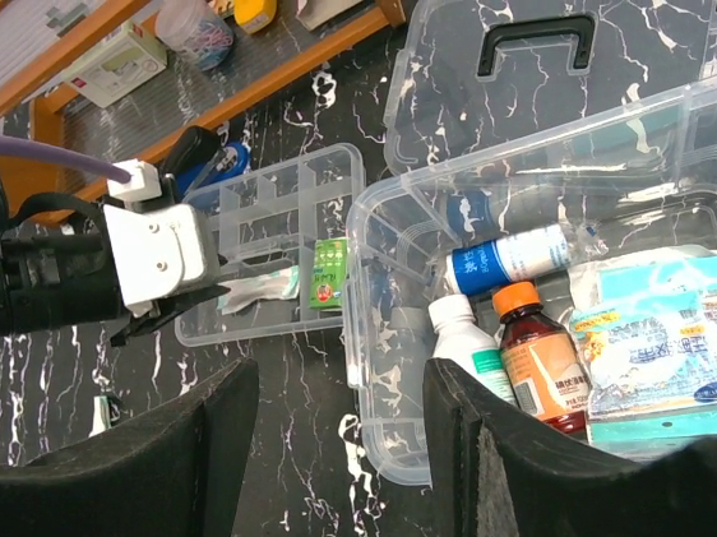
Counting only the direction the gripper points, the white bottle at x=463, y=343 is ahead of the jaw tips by 11.0 cm.
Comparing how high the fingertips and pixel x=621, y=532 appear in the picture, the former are higher.
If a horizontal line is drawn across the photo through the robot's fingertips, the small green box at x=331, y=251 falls above it.
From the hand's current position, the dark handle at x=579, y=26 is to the right.
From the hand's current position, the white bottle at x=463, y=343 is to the right.
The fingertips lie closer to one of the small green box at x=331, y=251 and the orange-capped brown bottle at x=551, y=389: the orange-capped brown bottle.
